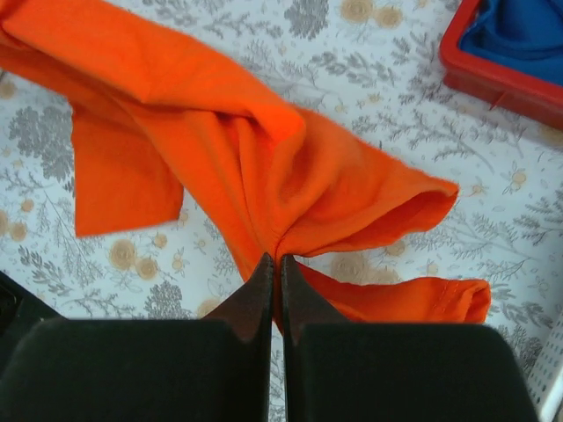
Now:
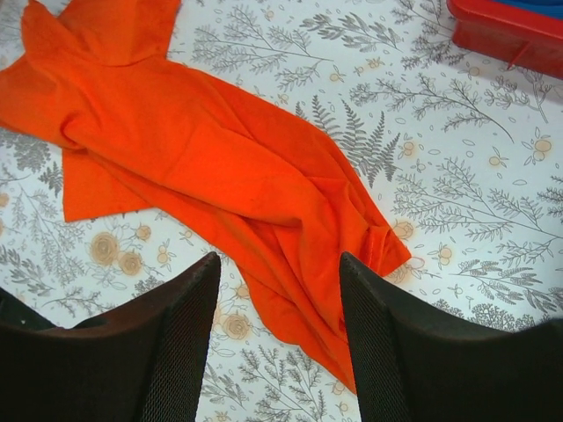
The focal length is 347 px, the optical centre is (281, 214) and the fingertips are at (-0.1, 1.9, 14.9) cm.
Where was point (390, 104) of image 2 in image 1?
[387, 134]
